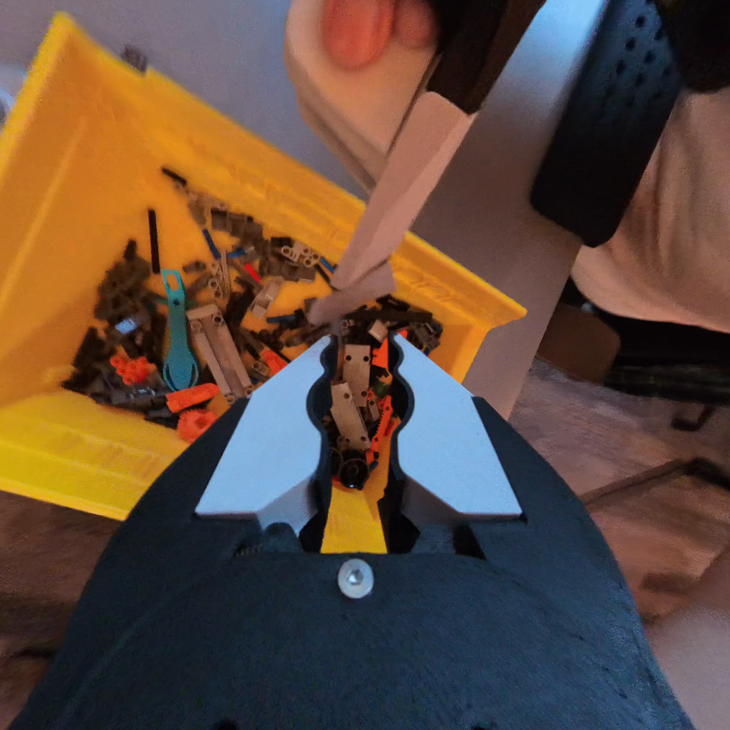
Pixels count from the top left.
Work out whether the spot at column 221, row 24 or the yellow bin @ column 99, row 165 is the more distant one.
spot at column 221, row 24
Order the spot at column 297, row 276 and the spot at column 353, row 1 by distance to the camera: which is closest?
spot at column 353, row 1
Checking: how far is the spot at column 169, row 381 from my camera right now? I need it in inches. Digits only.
10
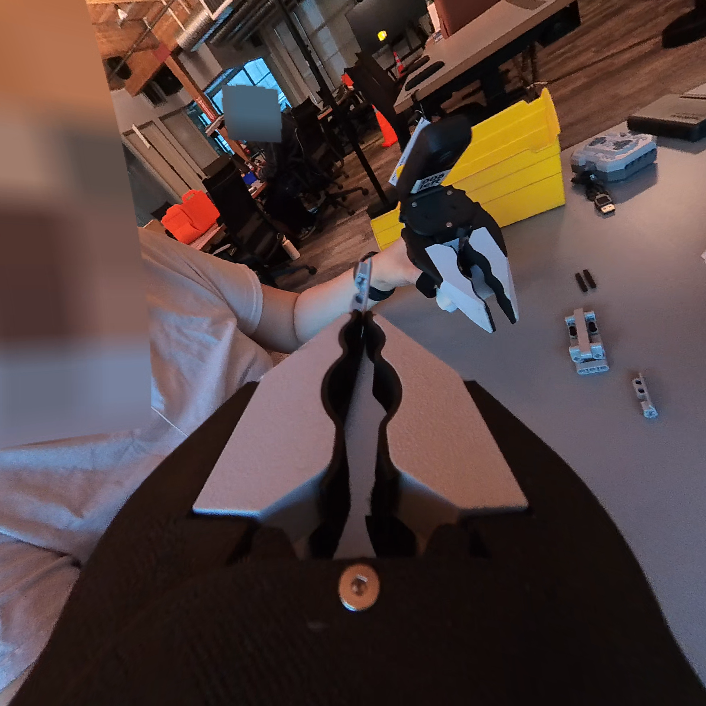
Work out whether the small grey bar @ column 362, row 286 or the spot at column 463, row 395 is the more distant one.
small grey bar @ column 362, row 286
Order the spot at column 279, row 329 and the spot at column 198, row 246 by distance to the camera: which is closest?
spot at column 279, row 329
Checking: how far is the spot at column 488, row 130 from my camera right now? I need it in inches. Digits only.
23
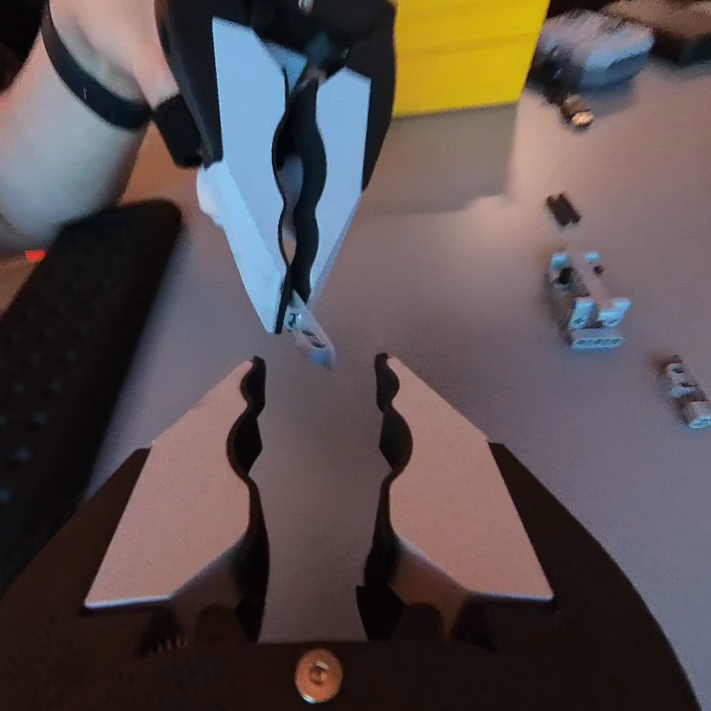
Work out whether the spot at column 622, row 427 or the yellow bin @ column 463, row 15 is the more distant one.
yellow bin @ column 463, row 15
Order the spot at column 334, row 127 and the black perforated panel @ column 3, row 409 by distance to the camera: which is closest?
spot at column 334, row 127
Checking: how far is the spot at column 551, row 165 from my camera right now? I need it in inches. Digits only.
14
